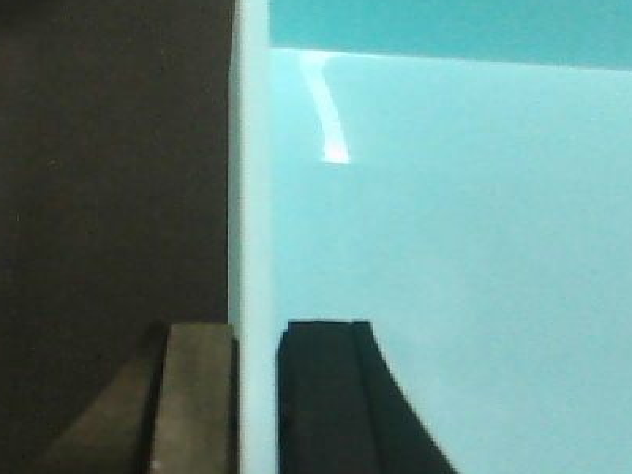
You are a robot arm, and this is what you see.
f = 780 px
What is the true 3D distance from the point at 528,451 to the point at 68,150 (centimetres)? 39.4 cm
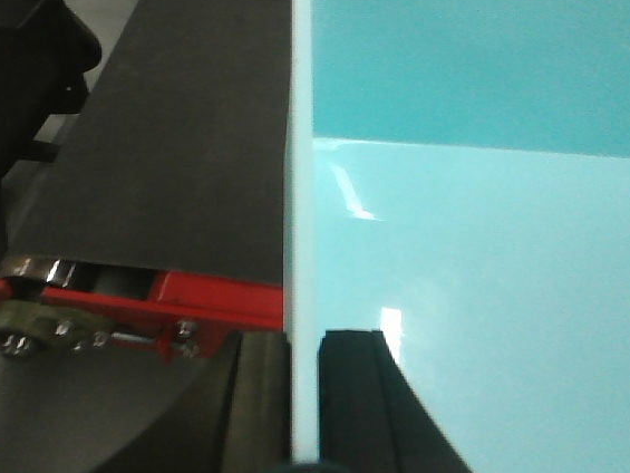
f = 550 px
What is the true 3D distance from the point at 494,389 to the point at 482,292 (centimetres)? 3.6 cm
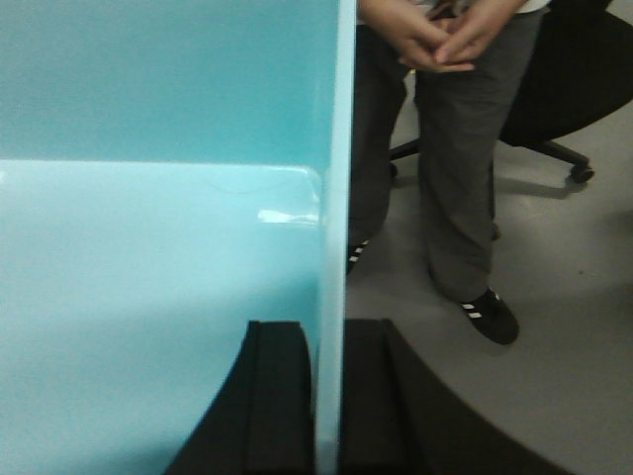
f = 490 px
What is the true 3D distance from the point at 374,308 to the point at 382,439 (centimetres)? 124.1 cm
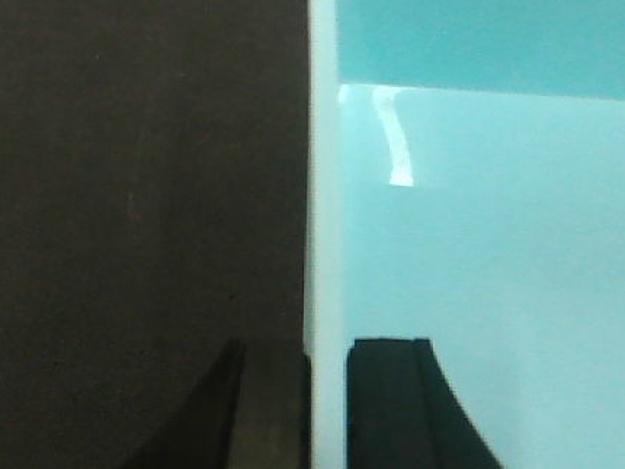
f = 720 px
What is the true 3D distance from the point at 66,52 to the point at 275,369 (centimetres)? 40.4 cm
